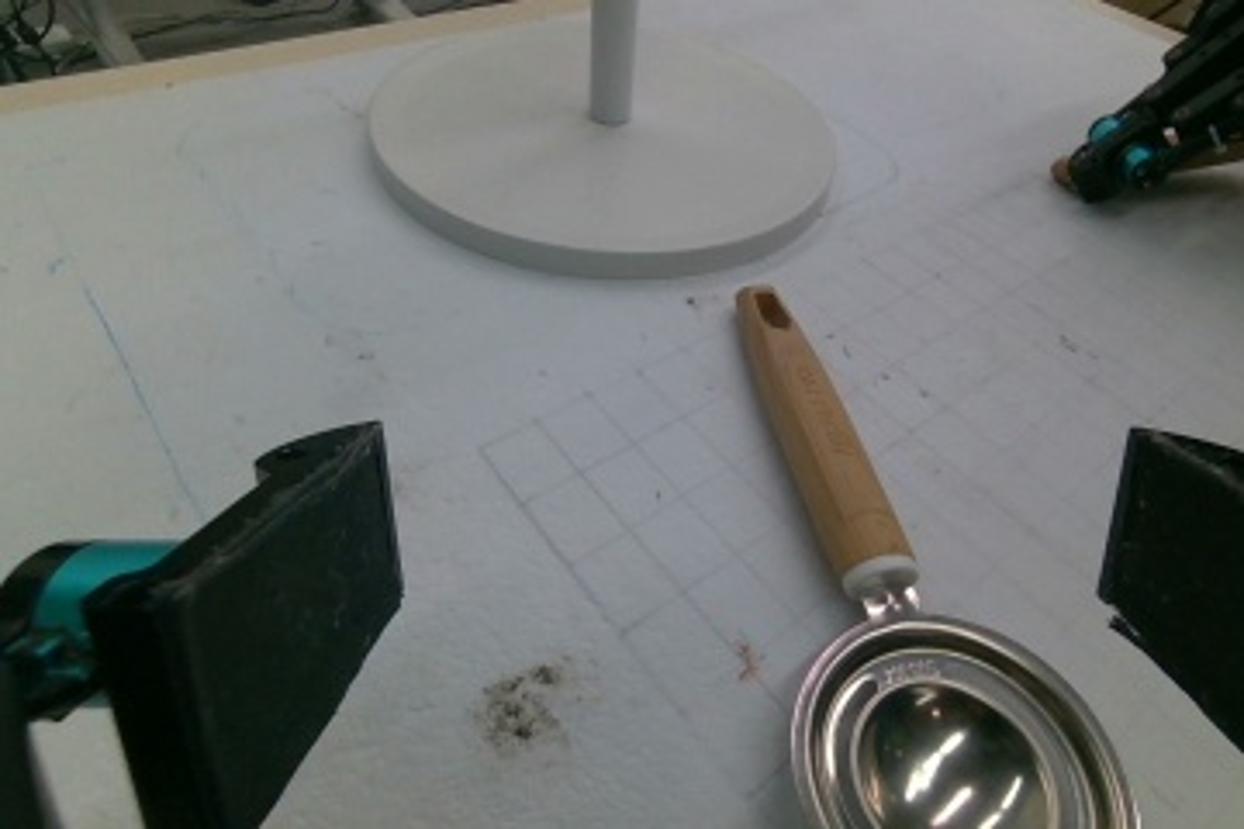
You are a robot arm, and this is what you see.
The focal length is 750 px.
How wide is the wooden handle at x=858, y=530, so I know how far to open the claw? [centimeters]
2.2 centimeters
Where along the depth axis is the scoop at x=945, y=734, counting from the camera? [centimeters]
17.1 centimeters
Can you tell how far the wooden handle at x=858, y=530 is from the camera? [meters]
0.195 meters
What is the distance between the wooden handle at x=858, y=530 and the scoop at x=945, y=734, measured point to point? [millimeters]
51 millimeters
